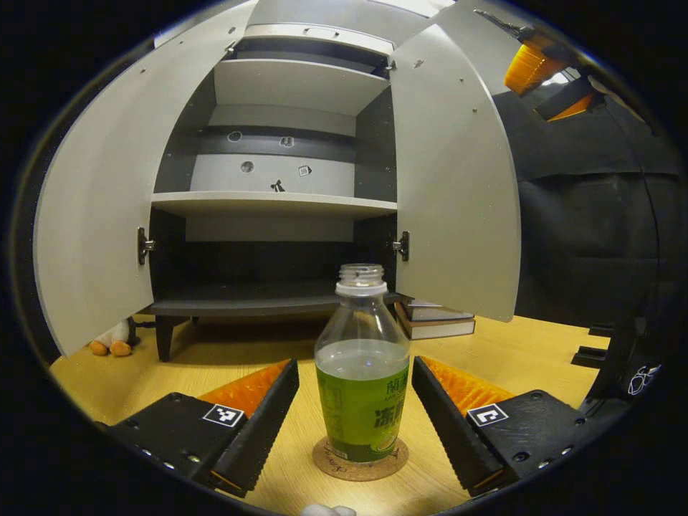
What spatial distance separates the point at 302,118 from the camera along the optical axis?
599mm

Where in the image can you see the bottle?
(362,365)

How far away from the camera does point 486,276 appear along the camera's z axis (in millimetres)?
254

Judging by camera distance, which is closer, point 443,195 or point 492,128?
point 492,128

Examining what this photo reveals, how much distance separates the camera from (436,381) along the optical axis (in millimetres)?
105

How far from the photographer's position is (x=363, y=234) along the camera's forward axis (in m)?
0.588

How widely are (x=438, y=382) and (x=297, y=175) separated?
649 millimetres

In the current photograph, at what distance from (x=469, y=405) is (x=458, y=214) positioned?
28.8cm

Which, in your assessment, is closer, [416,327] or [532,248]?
[416,327]

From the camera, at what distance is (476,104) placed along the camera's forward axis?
22.3 cm

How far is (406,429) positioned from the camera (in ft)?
0.717

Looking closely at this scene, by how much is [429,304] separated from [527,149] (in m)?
1.147

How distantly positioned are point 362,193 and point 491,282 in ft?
1.494

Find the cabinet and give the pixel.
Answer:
(271, 208)

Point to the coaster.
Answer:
(360, 471)

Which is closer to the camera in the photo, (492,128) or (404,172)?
(492,128)

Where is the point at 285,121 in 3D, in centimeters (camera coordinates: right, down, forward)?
(-18.8, -48.1, 58.0)

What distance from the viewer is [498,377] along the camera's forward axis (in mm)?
294

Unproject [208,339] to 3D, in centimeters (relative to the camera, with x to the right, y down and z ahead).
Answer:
(-33.5, 22.3, 46.0)

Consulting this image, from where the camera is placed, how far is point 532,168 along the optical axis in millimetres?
808
